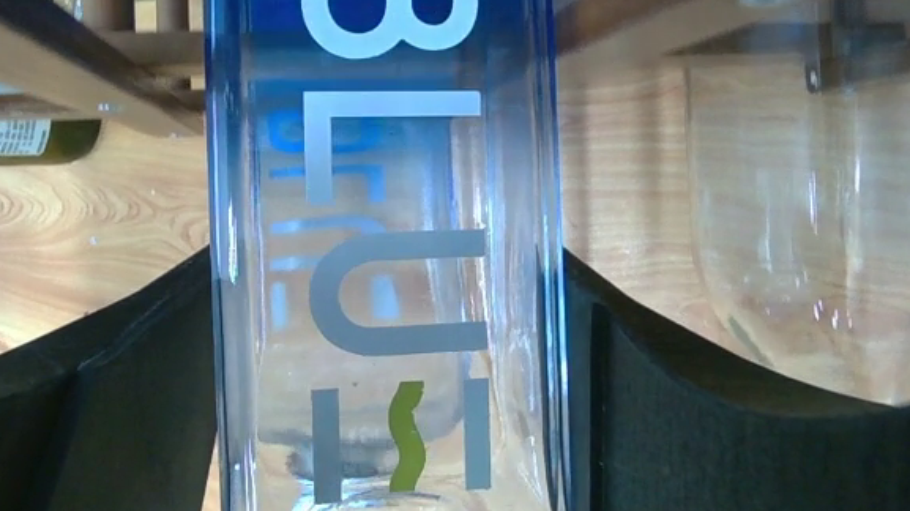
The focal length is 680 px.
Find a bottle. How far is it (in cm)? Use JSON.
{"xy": [380, 54], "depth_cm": 10.5}
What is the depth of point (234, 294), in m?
0.103
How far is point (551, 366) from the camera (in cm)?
10.9
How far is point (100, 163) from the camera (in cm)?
47.2
